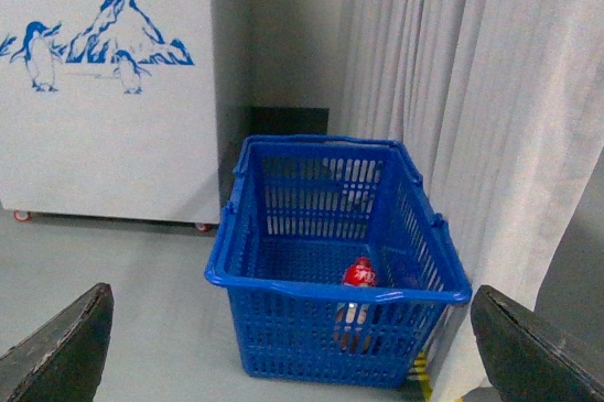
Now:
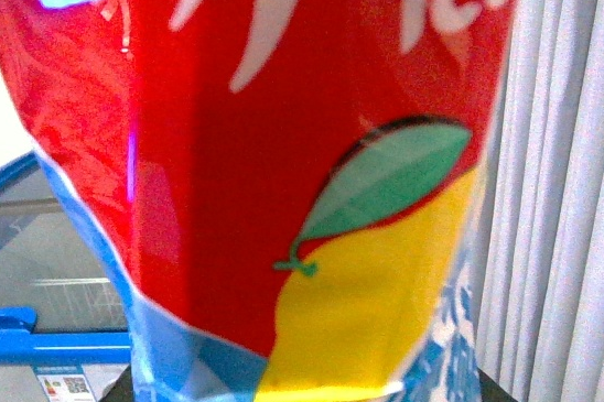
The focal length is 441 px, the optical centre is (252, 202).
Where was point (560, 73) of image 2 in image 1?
out of view
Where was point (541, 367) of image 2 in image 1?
[530, 198]
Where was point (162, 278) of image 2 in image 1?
out of view
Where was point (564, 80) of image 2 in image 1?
out of view
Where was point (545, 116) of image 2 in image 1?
out of view
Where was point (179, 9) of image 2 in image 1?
out of view
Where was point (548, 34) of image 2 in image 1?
out of view
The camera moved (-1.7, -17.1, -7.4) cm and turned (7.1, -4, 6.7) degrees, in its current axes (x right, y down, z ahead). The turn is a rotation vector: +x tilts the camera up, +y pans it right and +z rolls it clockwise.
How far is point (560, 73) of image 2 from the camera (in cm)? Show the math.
In image 1: out of view, so can't triangulate
Estimated depth ≈ 42.6 cm
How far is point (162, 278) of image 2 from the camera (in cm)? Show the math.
In image 1: out of view, so can't triangulate
Estimated depth ≈ 6.2 cm
